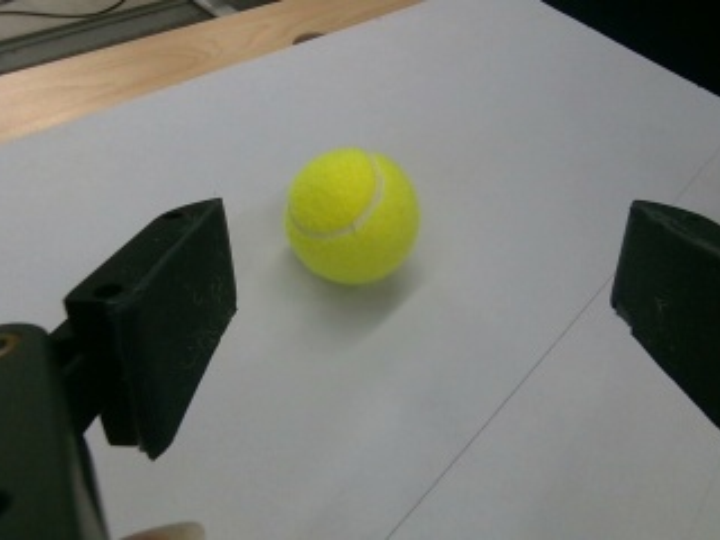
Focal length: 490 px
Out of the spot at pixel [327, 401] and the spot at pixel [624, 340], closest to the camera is the spot at pixel [327, 401].
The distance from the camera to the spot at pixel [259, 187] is 29.8 cm.
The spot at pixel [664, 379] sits 24.5 cm from the camera.
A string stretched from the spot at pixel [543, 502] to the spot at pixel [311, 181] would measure 17.2 cm.
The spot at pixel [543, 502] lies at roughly 20.1 cm from the camera.
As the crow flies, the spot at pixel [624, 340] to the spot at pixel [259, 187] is 22.6 cm.
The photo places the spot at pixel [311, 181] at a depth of 22.2 cm.
